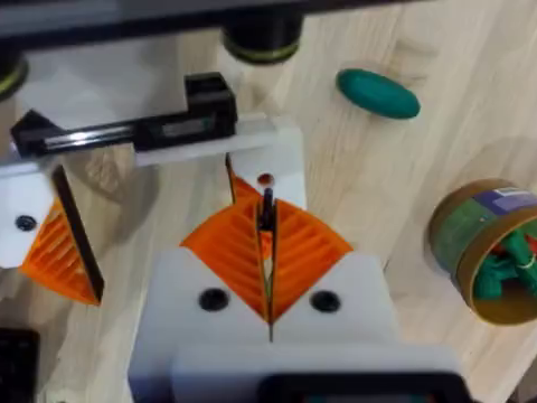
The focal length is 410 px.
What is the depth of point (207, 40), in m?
0.36
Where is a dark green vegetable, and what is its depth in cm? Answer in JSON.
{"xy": [378, 92], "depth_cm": 38.1}
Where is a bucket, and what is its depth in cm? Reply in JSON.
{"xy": [507, 252], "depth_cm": 44.4}
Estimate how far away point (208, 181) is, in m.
0.42
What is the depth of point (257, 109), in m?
0.39
